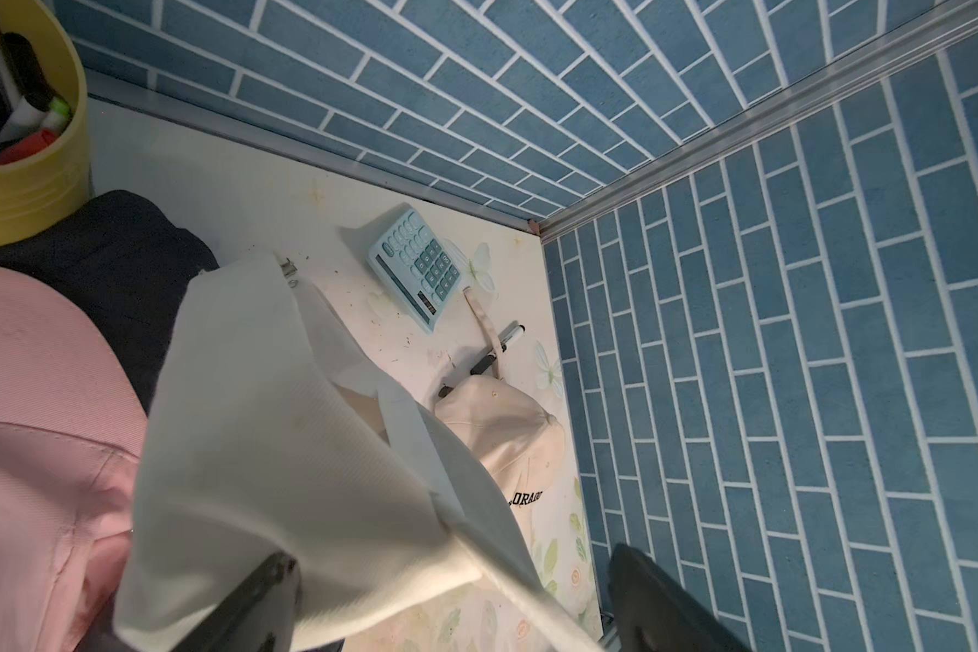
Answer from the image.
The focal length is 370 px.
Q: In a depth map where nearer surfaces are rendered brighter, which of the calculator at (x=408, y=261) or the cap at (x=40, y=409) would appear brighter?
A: the cap
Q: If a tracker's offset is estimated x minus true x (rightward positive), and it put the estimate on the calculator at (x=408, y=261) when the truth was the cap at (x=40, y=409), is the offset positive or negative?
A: positive
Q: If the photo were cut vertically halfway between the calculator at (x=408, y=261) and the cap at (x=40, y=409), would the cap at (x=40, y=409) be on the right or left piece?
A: left
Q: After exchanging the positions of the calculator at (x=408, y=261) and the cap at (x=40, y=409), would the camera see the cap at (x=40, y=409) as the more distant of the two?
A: yes
